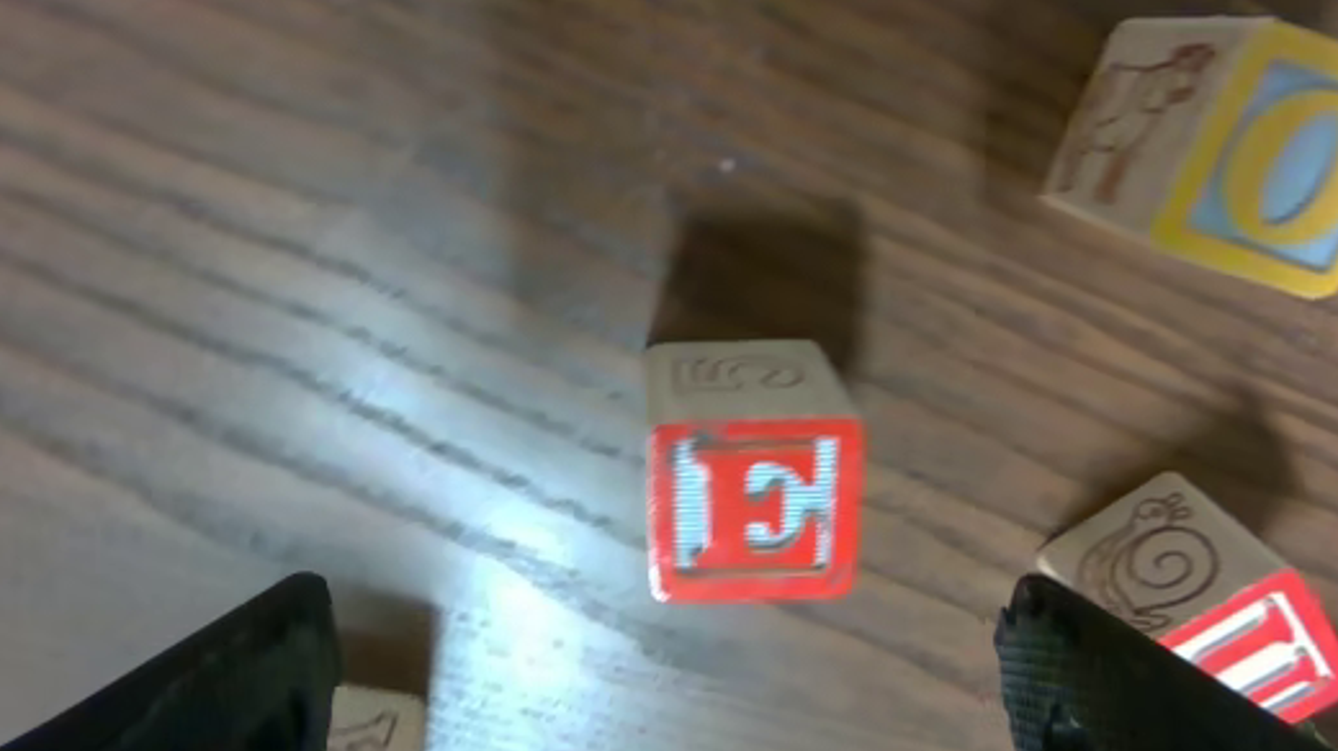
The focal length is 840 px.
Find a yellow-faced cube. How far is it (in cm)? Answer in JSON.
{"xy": [1254, 132], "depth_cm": 10.4}
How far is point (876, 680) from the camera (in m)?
0.168
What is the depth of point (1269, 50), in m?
0.100
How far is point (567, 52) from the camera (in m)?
0.126
